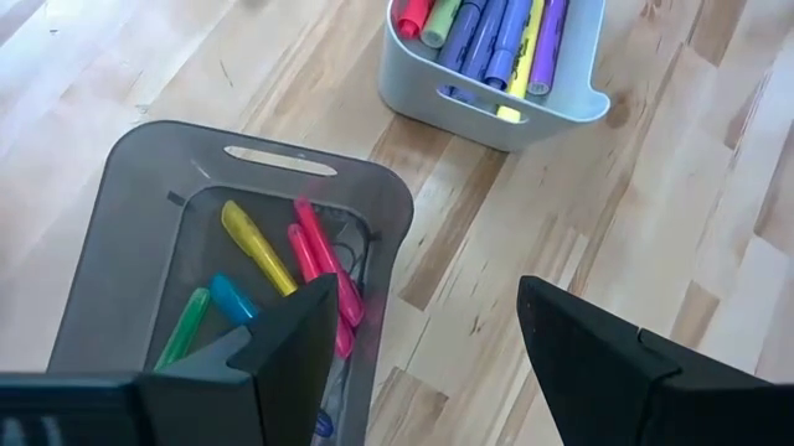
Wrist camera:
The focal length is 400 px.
Image-frame vertical shift to point the jaws at the purple marker at pixel (x=547, y=50)	up
left or right from the fingertips to the yellow marker at pixel (x=241, y=228)	left
sideways alignment to the purple marker at pixel (x=547, y=50) (meters; count right as positive)	0.101
